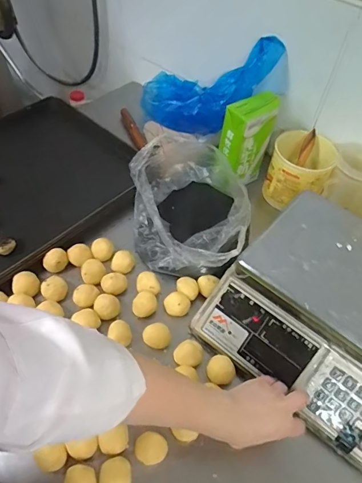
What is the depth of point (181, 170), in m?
0.644
